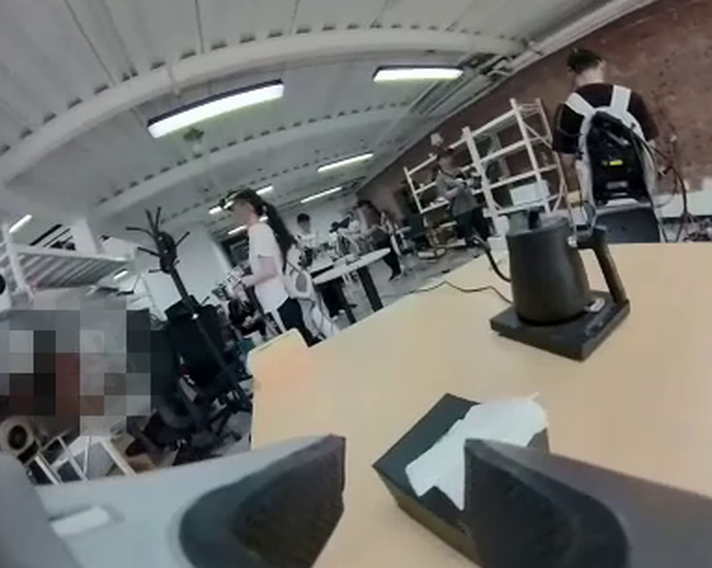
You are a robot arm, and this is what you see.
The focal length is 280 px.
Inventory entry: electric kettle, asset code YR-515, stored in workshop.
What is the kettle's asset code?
The kettle's asset code is YR-515.

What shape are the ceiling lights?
The ceiling lights are long and rectangular.

How much depth separates the spot at pixel (614,297) from the spot at pixel (292,112)? I need it in millimeters. Tell me briefly.
Approximately 2921 mm.

Need to know the nearer one: the spot at pixel (359,450) or the spot at pixel (274,65). Tell me briefly.
The spot at pixel (359,450) is closer.

What's the camera depth reading for the box near (398,479)? I need it in millimeters. Tell me briefly.
That's 195 mm.

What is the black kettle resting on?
The black kettle is resting on a flat black base on the table.

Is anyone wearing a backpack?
Yes, someone is.

camera-to-spot at pixel (261,71) minus camera-to-spot at pixel (188,336)? I need it in millimeters. Tell me briefly.
383 mm.

